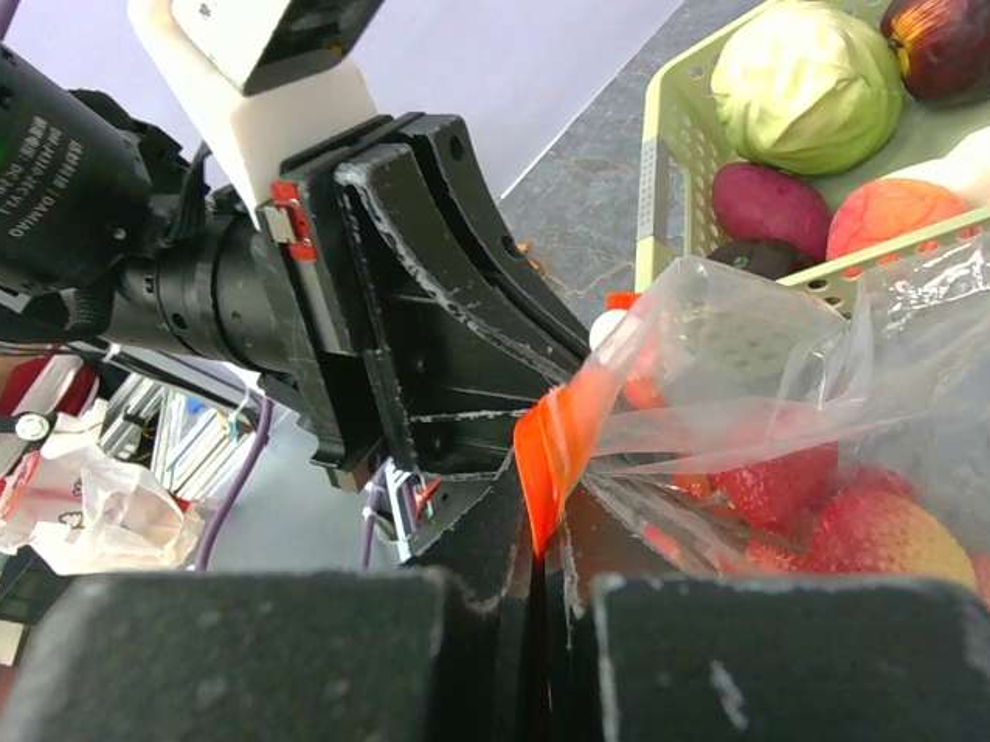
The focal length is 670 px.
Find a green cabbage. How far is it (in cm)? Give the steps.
Position in the image: (806, 73)
Endpoints: (723, 49), (891, 133)
Span in the image = sqrt((891 - 723)**2 + (133 - 49)**2) = 188 px
True span ~ 10.0 cm
Depth = focal length * true span / span in the image = 670 * 10.0 / 188 = 35.6 cm
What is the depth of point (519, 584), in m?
0.072
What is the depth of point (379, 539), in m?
0.540
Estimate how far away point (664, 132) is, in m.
0.408
